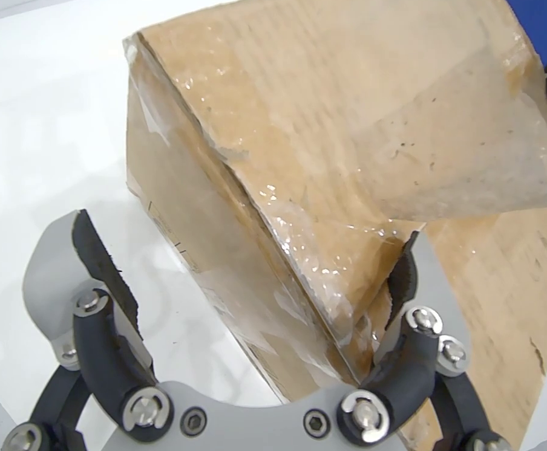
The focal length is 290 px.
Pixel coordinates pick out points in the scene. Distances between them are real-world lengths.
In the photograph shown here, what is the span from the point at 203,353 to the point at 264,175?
18.6cm

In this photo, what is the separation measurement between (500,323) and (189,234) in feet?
0.548

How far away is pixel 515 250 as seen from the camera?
164 millimetres

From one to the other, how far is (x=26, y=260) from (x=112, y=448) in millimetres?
191

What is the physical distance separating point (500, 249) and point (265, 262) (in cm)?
13.6

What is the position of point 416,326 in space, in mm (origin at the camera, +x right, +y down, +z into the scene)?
(40, 28, 83)

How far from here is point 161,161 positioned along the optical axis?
0.424 feet

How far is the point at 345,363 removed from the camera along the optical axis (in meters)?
0.103

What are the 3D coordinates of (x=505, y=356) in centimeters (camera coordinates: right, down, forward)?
(11.5, 6.5, 14.5)

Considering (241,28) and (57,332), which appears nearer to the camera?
(57,332)

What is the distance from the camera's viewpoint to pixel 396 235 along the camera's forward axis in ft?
0.397

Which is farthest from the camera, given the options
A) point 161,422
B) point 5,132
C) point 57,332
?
point 5,132

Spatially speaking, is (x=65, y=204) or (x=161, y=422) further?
(x=65, y=204)

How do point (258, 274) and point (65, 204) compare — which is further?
point (65, 204)

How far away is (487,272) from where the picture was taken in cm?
14.9

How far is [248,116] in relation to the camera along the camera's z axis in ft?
0.319

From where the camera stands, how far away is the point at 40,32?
20.7 cm

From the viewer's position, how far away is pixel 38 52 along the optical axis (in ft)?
0.672

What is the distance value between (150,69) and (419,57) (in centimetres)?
14.0

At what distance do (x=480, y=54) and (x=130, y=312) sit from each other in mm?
252

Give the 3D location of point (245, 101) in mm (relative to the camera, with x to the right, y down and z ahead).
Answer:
(-10, -43, 98)

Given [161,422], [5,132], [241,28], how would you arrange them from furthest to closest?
[5,132] > [241,28] > [161,422]

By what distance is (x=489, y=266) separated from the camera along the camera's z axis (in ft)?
0.494
